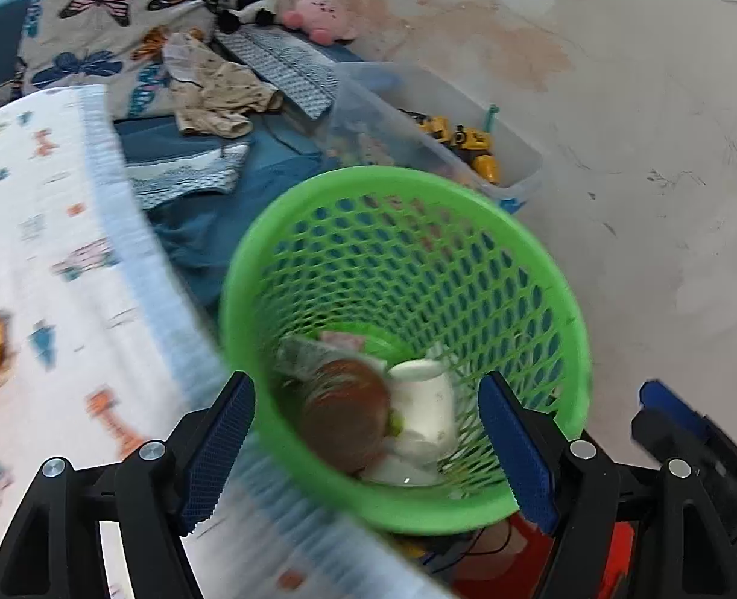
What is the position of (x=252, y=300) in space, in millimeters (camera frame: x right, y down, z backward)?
(-69, 1, -213)

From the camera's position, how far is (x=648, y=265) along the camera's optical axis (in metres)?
0.667

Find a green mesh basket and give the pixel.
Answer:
[534, 257]

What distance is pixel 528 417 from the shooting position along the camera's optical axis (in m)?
0.089

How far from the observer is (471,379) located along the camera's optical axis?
0.384m

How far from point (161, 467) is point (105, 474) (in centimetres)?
1.8

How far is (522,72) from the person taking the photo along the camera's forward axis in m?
0.664

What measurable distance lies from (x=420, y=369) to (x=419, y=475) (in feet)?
0.314

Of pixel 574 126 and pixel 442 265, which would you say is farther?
pixel 574 126

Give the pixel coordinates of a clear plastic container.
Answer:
[401,468]

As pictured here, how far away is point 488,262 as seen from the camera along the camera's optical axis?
335 millimetres

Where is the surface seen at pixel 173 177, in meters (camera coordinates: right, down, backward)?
(-0.393, -0.242, -0.647)

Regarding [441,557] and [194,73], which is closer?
[441,557]

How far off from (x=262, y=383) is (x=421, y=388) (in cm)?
16.4

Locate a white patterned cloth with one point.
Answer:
(3, 209)

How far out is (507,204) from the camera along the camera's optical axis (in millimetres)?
623

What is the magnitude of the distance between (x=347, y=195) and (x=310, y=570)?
0.852ft

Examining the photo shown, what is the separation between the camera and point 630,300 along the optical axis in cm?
72.9

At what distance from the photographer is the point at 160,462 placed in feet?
0.225

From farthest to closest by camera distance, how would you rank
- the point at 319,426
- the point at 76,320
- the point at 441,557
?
1. the point at 441,557
2. the point at 319,426
3. the point at 76,320
